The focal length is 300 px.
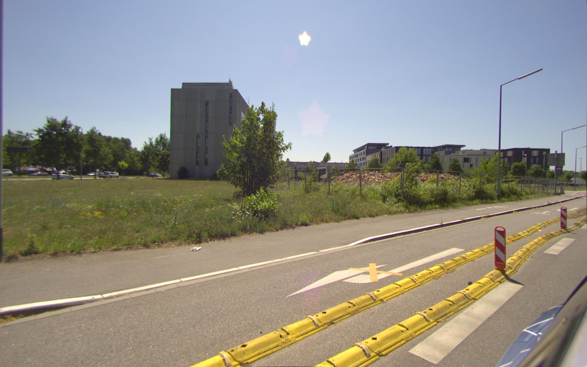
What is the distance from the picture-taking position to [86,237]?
6.41m

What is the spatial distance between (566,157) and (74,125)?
2843 inches

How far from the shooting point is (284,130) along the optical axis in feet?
55.8

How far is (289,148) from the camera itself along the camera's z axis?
16.3m

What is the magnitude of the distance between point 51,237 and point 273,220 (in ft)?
16.4

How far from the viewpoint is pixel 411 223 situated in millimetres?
10022

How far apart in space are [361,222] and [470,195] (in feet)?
44.2

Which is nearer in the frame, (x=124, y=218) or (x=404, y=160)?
(x=124, y=218)

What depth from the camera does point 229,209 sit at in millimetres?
8330

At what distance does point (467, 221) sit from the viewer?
11667 mm

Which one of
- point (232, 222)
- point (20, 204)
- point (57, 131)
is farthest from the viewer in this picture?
point (57, 131)

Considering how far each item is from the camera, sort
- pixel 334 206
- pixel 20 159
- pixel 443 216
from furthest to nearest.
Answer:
pixel 20 159 > pixel 443 216 > pixel 334 206

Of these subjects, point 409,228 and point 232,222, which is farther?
point 409,228

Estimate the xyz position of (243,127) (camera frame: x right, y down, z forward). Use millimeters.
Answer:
(-2619, -2874, 17185)

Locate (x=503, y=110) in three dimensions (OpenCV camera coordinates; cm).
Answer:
(1556, -487, 2207)

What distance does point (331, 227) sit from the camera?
29.7 feet

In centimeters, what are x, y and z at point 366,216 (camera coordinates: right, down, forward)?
(287, 132, 1135)

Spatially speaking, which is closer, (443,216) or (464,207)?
(443,216)

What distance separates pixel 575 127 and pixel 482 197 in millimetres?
32498

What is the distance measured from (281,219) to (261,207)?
0.68 metres

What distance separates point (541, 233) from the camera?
8.82 m

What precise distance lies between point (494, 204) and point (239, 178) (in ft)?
51.9

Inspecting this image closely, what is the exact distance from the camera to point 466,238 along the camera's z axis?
316 inches
